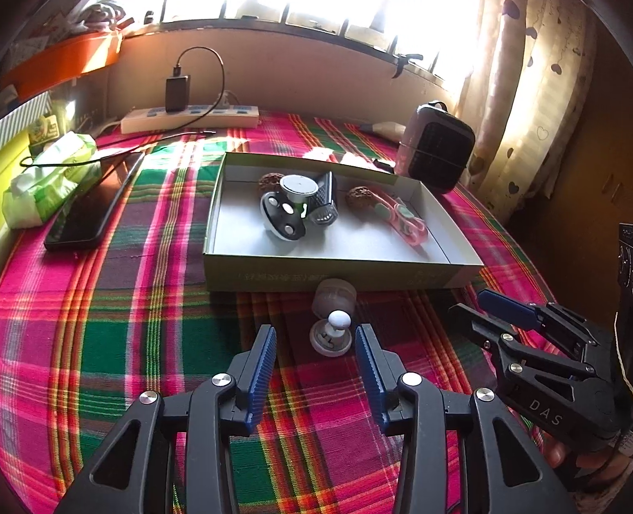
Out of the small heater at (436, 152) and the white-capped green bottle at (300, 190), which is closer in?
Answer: The white-capped green bottle
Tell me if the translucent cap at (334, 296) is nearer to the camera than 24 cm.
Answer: Yes
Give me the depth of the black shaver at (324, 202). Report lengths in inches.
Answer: 8.6 in
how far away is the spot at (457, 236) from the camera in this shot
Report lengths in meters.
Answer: 0.243 m
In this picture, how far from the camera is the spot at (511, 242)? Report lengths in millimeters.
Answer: 364 mm
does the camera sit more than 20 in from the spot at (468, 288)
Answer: No
